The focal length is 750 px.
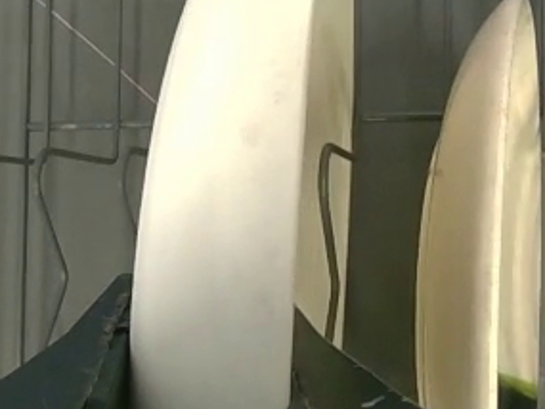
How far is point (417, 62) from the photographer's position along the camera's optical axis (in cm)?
28.0

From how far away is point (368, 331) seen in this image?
0.922 ft

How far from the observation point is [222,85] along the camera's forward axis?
0.319ft

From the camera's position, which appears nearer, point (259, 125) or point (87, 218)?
point (259, 125)

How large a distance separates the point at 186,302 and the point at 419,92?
0.670 ft

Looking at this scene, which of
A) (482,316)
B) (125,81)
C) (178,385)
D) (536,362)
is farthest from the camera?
(125,81)

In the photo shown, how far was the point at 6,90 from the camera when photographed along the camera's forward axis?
31.9 centimetres

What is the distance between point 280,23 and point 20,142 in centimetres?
24.5

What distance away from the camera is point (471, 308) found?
0.435 feet

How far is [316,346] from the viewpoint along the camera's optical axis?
105 millimetres

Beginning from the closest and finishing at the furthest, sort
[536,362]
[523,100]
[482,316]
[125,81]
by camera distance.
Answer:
[482,316]
[523,100]
[536,362]
[125,81]

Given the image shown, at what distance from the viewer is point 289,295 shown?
9.0cm

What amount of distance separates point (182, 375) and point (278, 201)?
25 millimetres

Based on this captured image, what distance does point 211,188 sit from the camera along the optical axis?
94 mm

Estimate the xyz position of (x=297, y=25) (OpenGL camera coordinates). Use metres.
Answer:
(0.003, 0.023, -0.099)

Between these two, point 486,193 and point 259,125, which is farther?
point 486,193

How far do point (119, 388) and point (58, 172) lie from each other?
229 millimetres

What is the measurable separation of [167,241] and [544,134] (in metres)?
0.207

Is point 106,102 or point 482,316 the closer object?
point 482,316

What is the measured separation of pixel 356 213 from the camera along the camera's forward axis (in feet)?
0.928

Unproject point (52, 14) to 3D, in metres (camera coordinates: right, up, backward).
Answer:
(-0.095, 0.082, -0.315)

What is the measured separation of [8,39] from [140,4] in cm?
6.4

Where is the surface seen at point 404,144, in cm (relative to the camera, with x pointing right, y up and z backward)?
(4.8, 2.2, -28.0)
